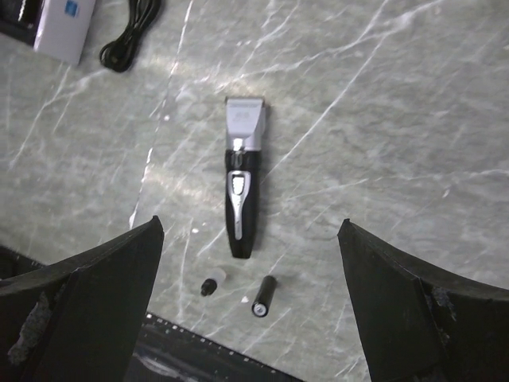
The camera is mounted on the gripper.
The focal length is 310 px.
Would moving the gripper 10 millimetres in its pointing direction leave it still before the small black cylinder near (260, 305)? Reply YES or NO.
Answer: YES
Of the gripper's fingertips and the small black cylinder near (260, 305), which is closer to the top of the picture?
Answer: the gripper's fingertips
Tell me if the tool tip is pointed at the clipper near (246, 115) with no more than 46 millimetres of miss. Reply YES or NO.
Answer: NO
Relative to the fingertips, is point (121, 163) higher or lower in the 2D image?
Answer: higher
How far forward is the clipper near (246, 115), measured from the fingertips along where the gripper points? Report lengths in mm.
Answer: 191
